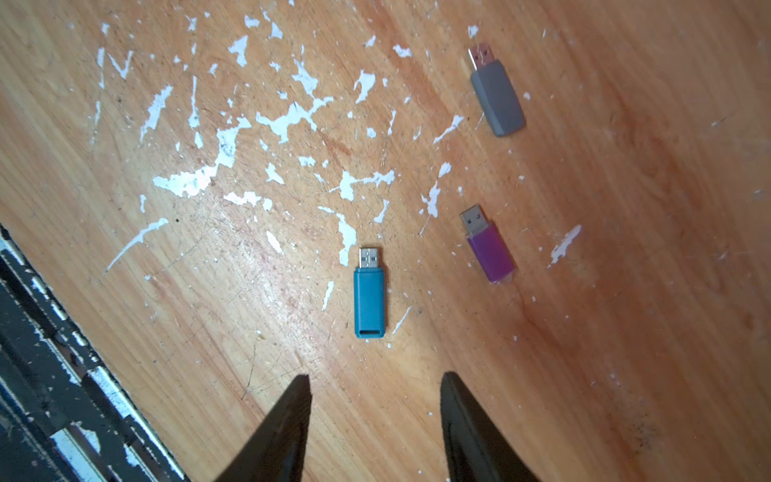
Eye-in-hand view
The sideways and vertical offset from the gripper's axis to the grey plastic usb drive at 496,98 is 7 centimetres to the right and 8 centimetres up.
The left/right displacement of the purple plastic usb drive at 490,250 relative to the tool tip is 7 centimetres to the right.
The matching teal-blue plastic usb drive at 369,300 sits 8 centimetres from the gripper's fingertips.
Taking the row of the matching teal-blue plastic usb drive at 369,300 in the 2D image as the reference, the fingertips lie below it.
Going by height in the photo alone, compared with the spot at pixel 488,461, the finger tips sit higher.
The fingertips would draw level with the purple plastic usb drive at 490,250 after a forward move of 9 centimetres.
